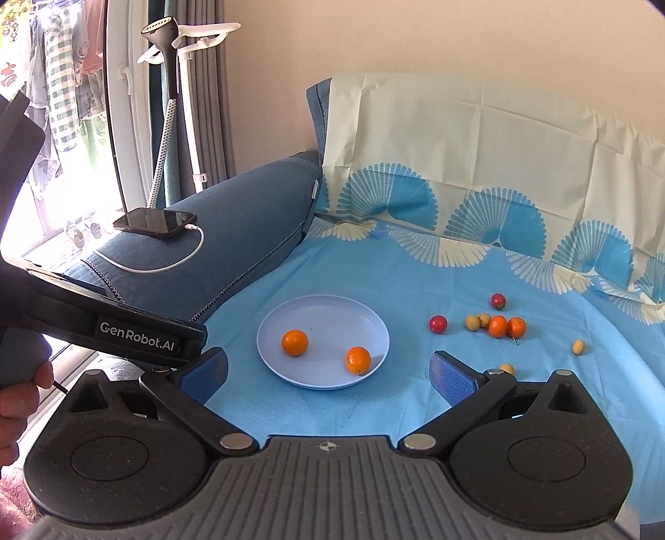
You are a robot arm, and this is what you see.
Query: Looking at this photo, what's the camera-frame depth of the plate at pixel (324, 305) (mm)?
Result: Approximately 529 millimetres
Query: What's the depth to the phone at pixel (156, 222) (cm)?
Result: Approximately 44.9 centimetres
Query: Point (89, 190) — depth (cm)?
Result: Approximately 171.8 centimetres
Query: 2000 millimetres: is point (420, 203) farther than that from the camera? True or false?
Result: False
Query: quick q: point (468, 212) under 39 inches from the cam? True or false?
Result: True
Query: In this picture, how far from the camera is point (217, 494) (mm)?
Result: Approximately 41 millimetres
